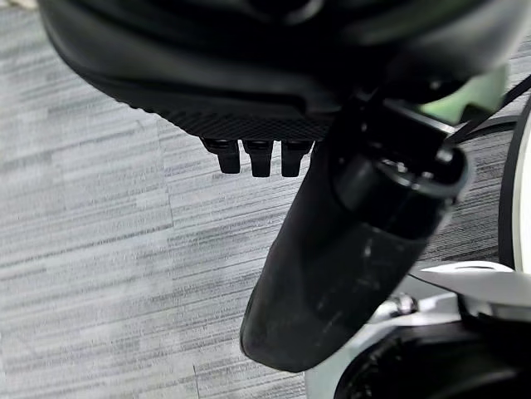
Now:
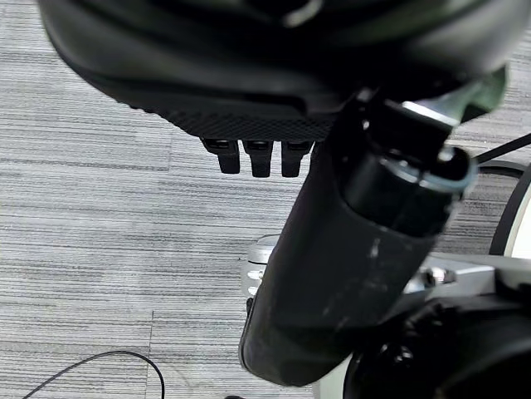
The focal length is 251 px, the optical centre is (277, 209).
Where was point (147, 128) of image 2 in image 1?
[145, 192]
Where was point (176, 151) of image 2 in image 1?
[176, 206]
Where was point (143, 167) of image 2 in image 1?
[150, 230]
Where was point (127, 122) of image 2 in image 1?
[125, 193]
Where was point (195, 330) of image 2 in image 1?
[238, 374]
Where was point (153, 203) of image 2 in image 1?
[168, 260]
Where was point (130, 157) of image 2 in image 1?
[136, 224]
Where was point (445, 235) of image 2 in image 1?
[462, 209]
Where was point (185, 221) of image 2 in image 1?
[201, 269]
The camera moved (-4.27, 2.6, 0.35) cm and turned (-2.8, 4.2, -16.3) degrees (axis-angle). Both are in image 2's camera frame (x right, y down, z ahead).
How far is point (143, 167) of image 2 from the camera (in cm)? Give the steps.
Match in image 1: (150, 230)
Lens distortion: small
Without the rotation = (150, 230) rotated by (2.8, -4.2, 16.3) degrees = (127, 178)
Parallax in x = 127 - 143 = -16 px
Pixels from centre = 127 - 277 = -150 px
Depth = (focal length * move right - pixels from centre * move ahead) / parallax = (251 * (-4.27) - (-150) * 0.35) / (-16) = (-1071.77 - (-52.5)) / (-16) = -1019.27 / (-16) = 63.7 cm
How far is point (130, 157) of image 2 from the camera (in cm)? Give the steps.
Match in image 1: (136, 224)
Lens distortion: small
Without the rotation = (136, 224) rotated by (2.8, -4.2, 16.3) degrees = (114, 168)
Parallax in x = 114 - 130 = -16 px
Pixels from centre = 114 - 277 = -163 px
Depth = (focal length * move right - pixels from centre * move ahead) / parallax = (251 * (-4.27) - (-163) * 0.35) / (-16) = (-1071.77 - (-57.05)) / (-16) = -1014.72 / (-16) = 63.4 cm
